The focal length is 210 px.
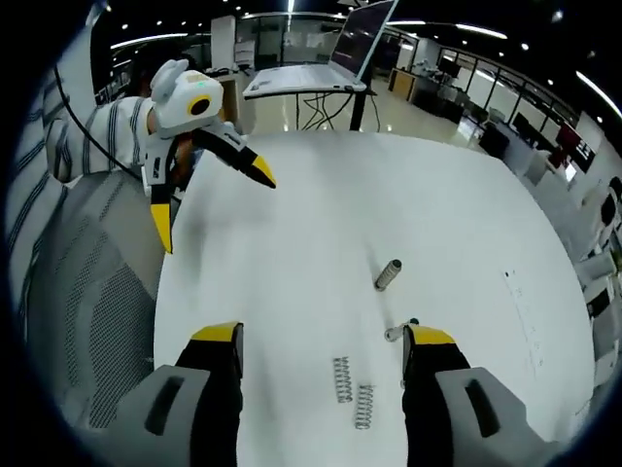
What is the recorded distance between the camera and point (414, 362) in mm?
72

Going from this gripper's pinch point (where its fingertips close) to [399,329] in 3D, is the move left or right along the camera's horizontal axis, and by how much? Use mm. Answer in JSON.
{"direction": "right", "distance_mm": 78}

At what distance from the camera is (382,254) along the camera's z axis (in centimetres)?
27.8

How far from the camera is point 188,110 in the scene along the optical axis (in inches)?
5.64

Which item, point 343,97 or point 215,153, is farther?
point 343,97

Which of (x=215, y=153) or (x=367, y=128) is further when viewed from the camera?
(x=367, y=128)

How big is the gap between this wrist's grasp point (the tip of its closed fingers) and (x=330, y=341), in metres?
0.10

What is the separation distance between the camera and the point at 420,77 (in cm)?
311.6

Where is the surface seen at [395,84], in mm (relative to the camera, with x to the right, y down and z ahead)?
(1852, -3750, 3753)

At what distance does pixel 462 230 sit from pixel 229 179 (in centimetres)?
45.3

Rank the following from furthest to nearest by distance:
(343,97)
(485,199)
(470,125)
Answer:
(470,125)
(343,97)
(485,199)

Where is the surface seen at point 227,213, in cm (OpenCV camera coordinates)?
(-14.5, -3.8, 30.2)

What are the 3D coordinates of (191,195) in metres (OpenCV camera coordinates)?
(-0.236, -0.079, 0.324)

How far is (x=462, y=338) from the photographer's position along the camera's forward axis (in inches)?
8.06

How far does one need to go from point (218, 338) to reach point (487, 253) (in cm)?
42.8

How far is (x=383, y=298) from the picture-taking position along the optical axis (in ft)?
0.78

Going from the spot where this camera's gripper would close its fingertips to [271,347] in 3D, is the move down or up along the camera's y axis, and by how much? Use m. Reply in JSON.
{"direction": "down", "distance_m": 0.057}

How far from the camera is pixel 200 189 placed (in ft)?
1.09

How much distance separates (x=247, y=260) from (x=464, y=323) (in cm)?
31.3

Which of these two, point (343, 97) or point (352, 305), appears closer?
point (352, 305)

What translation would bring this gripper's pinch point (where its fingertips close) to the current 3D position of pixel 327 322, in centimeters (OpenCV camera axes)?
(0.5, 3.4, 9.2)

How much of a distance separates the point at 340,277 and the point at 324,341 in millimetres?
83

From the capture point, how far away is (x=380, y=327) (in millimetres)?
217

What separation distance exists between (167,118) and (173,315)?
0.743 feet

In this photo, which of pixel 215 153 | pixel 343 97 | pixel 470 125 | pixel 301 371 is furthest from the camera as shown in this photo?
pixel 470 125

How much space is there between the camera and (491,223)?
0.35 metres

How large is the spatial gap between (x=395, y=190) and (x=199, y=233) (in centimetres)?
35.0
